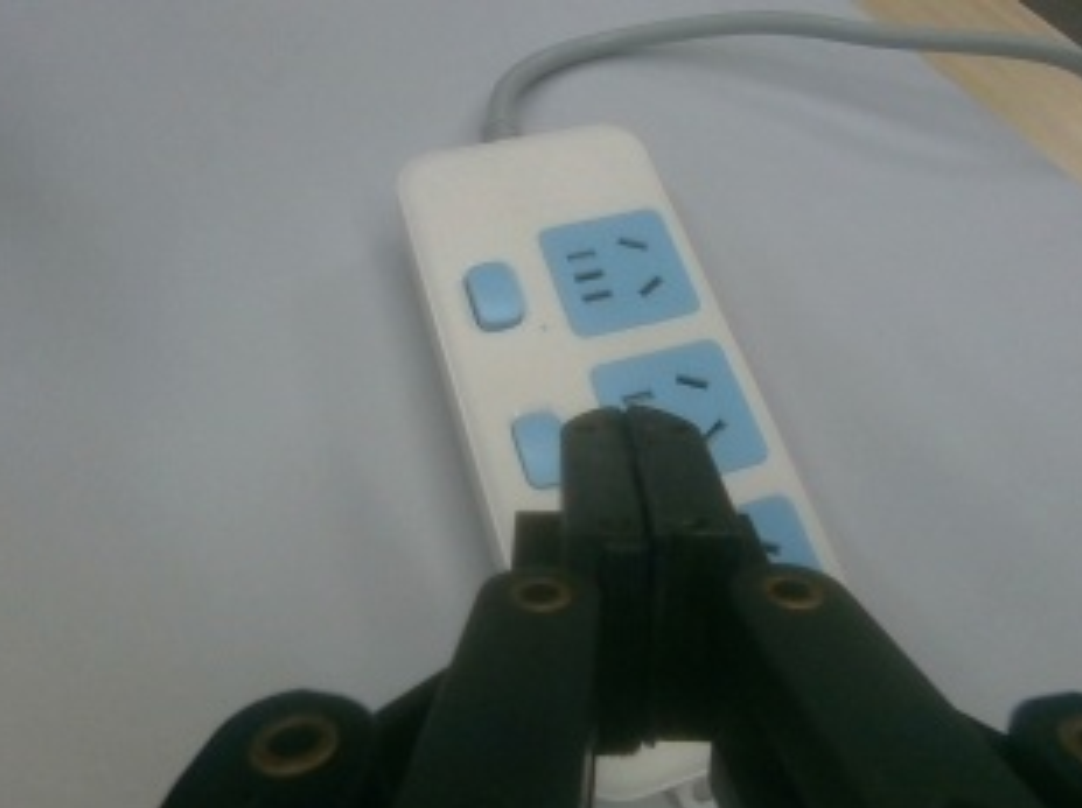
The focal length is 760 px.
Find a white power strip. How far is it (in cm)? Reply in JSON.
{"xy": [576, 316], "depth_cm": 18.8}
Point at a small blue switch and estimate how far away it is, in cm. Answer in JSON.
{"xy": [491, 288], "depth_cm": 18.8}
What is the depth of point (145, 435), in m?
0.197
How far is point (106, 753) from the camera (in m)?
0.167
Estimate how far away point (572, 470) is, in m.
0.099
